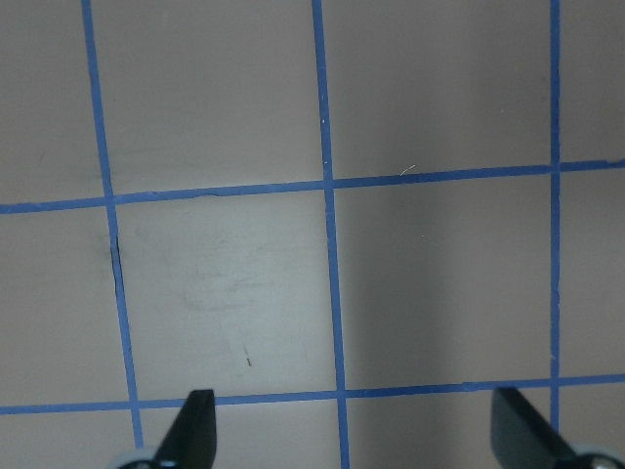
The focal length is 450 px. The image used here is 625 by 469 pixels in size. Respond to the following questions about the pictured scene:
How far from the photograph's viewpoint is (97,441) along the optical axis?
53.0 cm

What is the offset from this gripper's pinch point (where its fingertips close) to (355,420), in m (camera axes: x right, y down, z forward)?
(0.033, 0.156, 0.359)

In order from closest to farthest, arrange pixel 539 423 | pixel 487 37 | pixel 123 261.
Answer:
1. pixel 539 423
2. pixel 487 37
3. pixel 123 261

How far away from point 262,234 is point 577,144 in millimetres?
348

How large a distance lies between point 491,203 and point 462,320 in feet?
0.435

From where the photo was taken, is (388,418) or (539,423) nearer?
(539,423)

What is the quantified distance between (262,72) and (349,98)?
3.73 inches

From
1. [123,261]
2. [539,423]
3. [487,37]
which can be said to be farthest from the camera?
[123,261]

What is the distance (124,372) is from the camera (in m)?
0.518

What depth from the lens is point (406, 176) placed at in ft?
1.585

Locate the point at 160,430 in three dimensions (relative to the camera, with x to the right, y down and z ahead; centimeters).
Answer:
(-18.2, 23.0, 52.6)

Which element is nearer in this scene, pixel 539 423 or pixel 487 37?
pixel 539 423

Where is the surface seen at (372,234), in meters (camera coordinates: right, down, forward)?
(0.061, 0.000, 0.492)

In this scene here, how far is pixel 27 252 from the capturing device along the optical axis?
50.3 cm

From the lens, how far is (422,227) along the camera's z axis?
1.606 ft

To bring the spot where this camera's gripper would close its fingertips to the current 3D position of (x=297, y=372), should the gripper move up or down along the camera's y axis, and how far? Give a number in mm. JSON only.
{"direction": "down", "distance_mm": 100}

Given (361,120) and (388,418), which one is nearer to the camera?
(361,120)

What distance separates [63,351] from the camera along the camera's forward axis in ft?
1.696

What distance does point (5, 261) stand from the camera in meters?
0.505

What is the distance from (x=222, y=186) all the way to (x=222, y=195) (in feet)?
0.035

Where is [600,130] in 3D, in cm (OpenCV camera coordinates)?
(29.7, -10.8, 47.2)

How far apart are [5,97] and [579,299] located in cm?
66.0

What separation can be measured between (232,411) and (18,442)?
0.262 metres

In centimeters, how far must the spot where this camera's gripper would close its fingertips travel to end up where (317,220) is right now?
33.9

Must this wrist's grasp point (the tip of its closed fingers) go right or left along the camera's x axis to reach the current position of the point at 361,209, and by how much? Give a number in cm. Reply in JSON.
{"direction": "right", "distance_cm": 3.7}

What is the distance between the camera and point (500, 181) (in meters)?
0.481

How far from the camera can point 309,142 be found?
481 mm
